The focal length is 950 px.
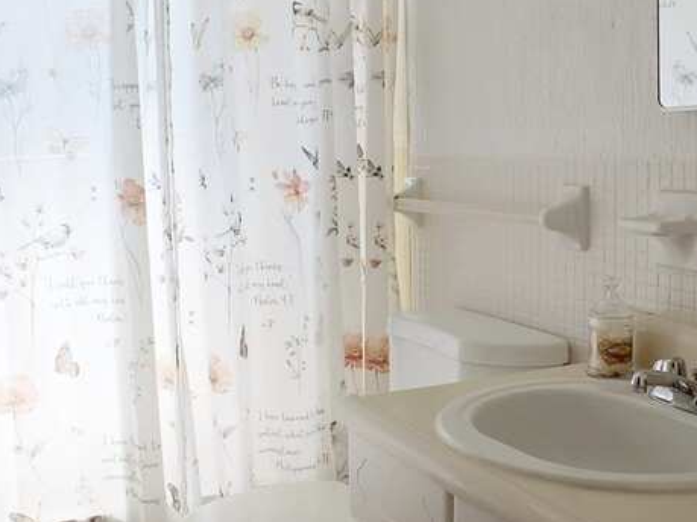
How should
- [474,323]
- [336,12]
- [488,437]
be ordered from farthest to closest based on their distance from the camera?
[336,12] > [474,323] > [488,437]

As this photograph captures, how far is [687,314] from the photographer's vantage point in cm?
149

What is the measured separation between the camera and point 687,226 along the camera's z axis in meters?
1.43

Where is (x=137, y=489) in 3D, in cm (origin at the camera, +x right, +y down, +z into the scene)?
(-49, 53, 219)

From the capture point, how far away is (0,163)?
2029 mm

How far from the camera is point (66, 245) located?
210 cm

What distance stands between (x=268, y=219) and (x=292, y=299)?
20 centimetres

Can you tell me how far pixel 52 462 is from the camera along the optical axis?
2137 mm

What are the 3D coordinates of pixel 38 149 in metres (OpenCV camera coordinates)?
(-0.68, -0.25, 2.06)

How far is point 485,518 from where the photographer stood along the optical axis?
1.13m

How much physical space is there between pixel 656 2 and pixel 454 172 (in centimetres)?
68

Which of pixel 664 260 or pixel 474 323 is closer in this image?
pixel 664 260

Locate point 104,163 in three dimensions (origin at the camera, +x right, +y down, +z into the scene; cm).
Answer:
(-55, -22, 212)

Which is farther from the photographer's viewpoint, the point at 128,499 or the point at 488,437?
the point at 128,499

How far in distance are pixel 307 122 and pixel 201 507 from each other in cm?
91

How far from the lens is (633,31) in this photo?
5.09 ft

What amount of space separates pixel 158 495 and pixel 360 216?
814 mm

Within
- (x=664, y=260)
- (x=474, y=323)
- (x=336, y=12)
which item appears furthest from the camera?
(x=336, y=12)

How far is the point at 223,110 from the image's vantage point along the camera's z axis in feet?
7.13

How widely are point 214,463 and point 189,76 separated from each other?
916 millimetres

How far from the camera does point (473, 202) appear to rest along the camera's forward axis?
2026 mm

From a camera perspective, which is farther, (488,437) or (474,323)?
(474,323)

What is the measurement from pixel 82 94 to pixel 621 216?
119 centimetres
